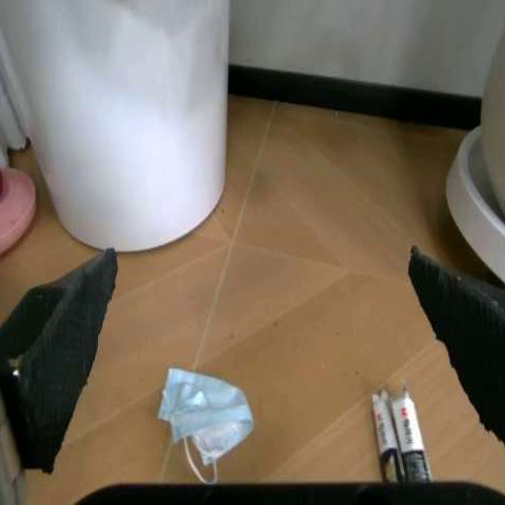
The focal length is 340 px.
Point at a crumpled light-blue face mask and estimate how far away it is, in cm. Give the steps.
Pixel: (204, 411)
Edge pixels: (162, 391), (235, 446)
Size in pixels = sqrt((235 - 162)^2 + (446 - 391)^2) = 91 px
Physical size ≈ 10.8 cm
Distance = focal length * physical size / size in pixels = 340 * 10.8 / 91 = 40.4 cm
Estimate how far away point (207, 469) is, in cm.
39.8
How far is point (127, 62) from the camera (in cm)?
42.0
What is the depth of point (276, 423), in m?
0.427
